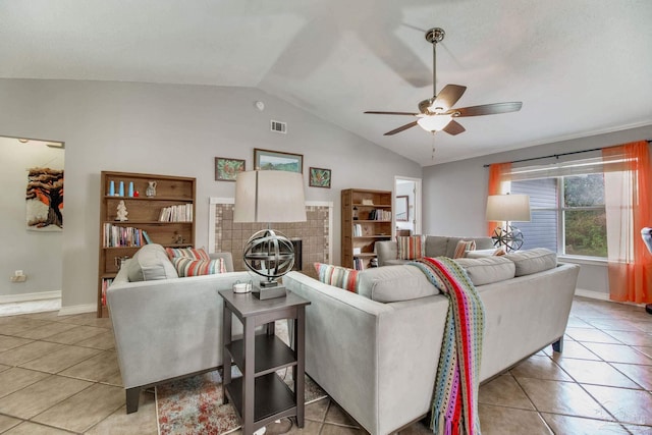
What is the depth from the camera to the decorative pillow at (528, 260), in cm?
208.4
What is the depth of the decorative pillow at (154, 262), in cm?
174.5
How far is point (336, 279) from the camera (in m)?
1.64
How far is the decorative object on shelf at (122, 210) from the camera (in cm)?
339.1
